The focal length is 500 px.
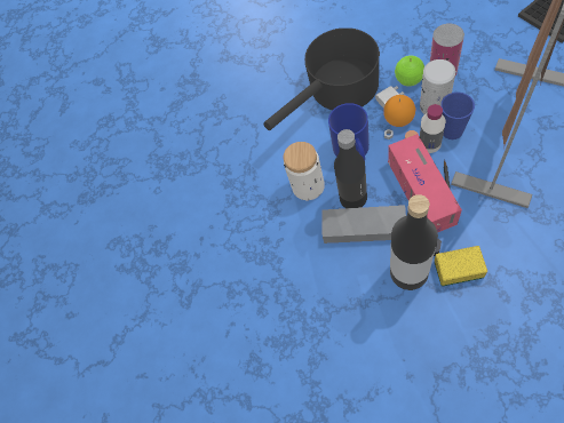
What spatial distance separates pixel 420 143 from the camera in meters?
1.015

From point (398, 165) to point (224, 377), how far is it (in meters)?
0.544

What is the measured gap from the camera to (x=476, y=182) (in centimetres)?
101.6

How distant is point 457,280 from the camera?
3.034 ft

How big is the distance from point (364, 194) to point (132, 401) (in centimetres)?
61.1

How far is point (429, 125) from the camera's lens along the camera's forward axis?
39.48 inches

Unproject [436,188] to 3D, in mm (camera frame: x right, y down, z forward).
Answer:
(306, -47, 964)

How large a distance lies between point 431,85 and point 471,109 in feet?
0.319

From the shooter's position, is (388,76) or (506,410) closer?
(506,410)

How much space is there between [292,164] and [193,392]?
0.479 metres

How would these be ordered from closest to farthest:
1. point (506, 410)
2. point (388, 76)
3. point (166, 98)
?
point (506, 410)
point (388, 76)
point (166, 98)

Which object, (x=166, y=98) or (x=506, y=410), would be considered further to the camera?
(x=166, y=98)

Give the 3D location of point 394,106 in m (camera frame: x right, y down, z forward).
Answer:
(0.245, -0.229, 1.076)

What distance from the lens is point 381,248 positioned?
1004 mm

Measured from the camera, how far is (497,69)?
113.6 centimetres

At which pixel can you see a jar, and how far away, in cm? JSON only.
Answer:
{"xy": [303, 170], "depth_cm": 97.4}

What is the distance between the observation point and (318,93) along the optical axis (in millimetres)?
1151

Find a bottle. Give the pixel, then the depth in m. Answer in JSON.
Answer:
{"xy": [413, 246], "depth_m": 0.777}

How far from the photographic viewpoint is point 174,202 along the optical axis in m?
1.145

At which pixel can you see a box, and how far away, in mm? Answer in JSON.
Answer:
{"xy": [423, 181], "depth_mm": 976}
